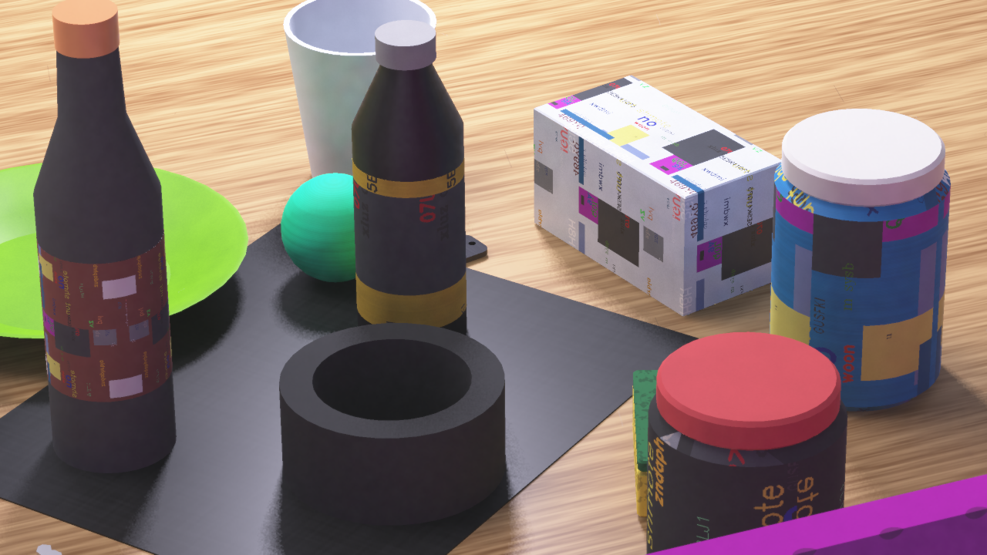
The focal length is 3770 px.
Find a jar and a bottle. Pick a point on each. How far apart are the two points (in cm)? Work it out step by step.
Jar: pixel (863, 250), depth ≈ 180.3 cm
Bottle: pixel (102, 260), depth ≈ 175.3 cm
Difference across the image ≈ 35.9 cm
Depth difference = 180.3 - 175.3 = 5.0 cm
Total distance = √(difference across the image² + depth difference²) = √(35.9² + 5.0²) = 36.2 cm
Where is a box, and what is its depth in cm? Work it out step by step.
Position in the image: (655, 193)
Edge pixels: (609, 270), (698, 113)
Size in pixels = √((698 - 609)² + (270 - 113)²) = 180 px
Real size ≈ 9.5 cm
Distance from the camera = focal length · real size / size in pixels = 3770 · 9.5 / 180 = 199.0 cm
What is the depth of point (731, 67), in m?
2.19
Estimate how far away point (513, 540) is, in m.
1.76
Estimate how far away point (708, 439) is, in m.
1.65
